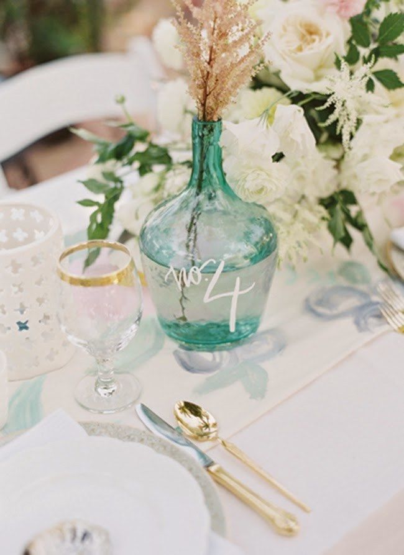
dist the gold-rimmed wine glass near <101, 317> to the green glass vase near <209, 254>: 14.2 centimeters.
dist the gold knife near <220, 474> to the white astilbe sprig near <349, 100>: 42.4 centimeters.
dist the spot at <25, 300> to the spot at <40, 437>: 16.0 centimeters.
